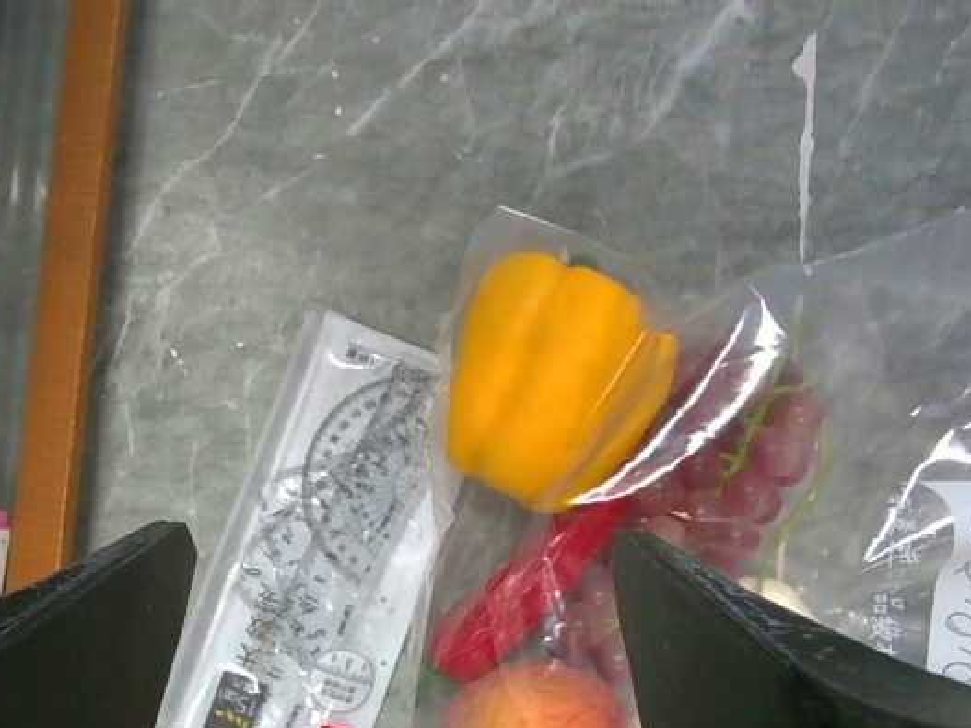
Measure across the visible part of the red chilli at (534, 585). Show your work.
Real span ≈ 2.3 cm
Edges: (510, 560), (554, 605)
Apparent span = √((554 - 510)² + (605 - 560)²) = 63 px
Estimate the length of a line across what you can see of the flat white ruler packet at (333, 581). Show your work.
Real span ≈ 8.1 cm
Edges: (221, 541), (414, 610)
Apparent span = √((414 - 221)² + (610 - 541)²) = 205 px
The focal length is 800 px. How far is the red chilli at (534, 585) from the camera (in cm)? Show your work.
Distance from the camera = focal length · real span / apparent span = 800 · 2.3 / 63 = 29.2 cm
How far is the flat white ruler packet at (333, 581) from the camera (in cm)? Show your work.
Distance from the camera = focal length · real span / apparent span = 800 · 8.1 / 205 = 31.6 cm
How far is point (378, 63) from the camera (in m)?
0.328
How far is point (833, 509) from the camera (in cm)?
32.8
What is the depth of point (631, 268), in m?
0.329
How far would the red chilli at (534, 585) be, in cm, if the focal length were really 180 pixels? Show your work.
Distance from the camera = focal length · real span / apparent span = 180 · 2.3 / 63 = 6.6 cm
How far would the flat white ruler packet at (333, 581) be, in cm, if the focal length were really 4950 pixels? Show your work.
Distance from the camera = focal length · real span / apparent span = 4950 · 8.1 / 205 = 195.6 cm
